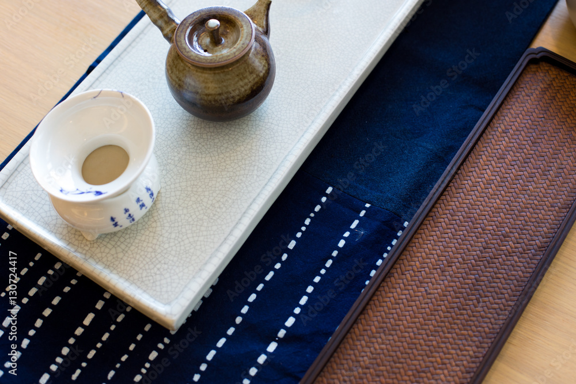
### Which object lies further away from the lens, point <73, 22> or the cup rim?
point <73, 22>

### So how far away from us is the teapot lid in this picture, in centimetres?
43.4cm

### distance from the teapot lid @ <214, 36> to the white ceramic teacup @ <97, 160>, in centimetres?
10.9cm

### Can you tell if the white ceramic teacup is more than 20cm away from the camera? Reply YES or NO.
YES

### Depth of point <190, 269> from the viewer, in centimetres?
45.2cm

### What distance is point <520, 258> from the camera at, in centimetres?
47.2cm

